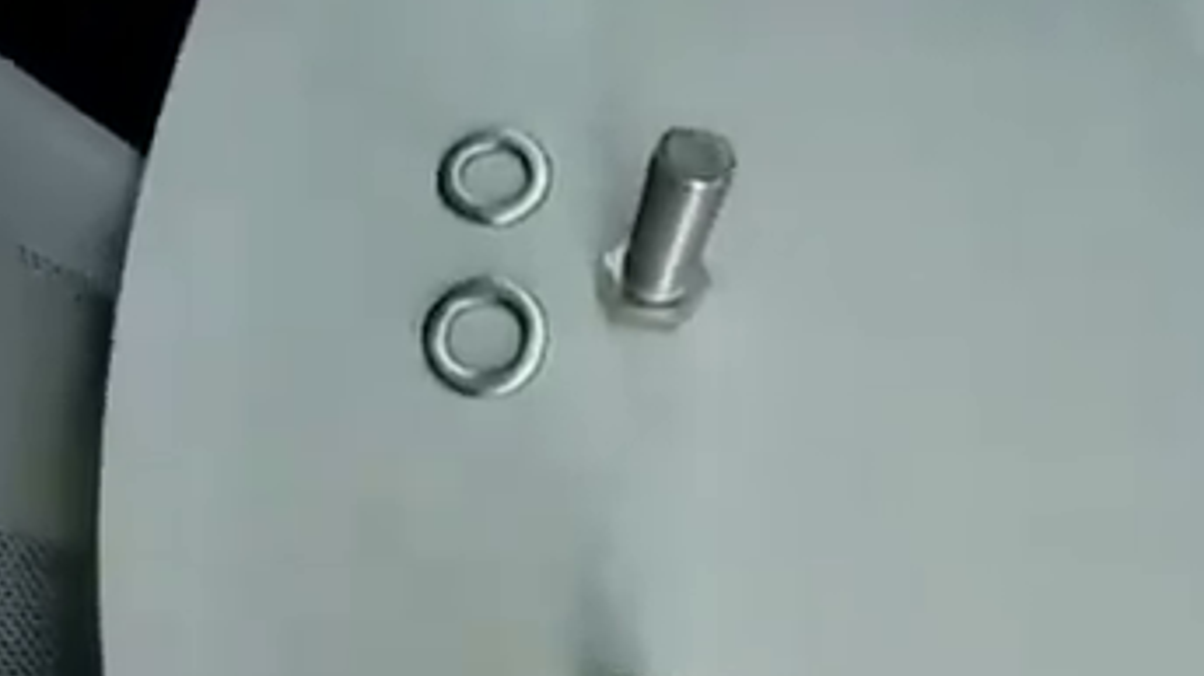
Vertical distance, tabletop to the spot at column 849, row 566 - 0 millimetres
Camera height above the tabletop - 199 millimetres
